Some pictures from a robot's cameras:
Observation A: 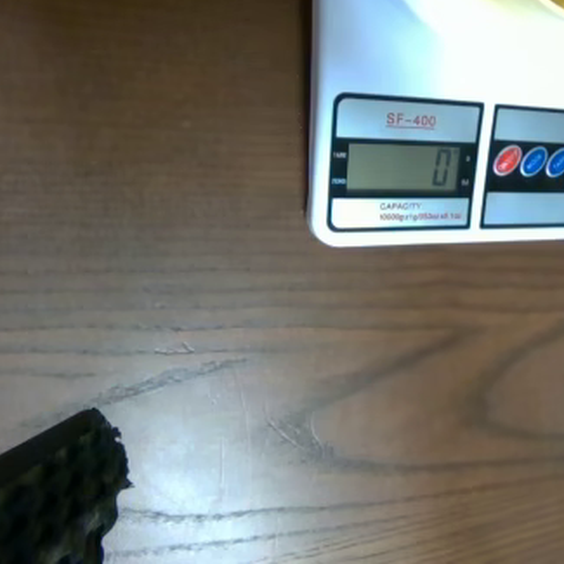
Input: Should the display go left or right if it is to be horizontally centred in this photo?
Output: Left
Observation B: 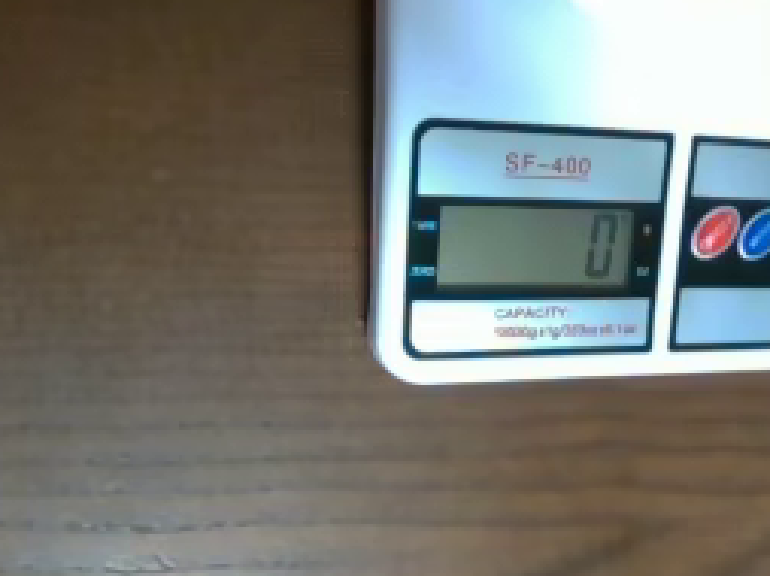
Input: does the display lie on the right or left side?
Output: Right
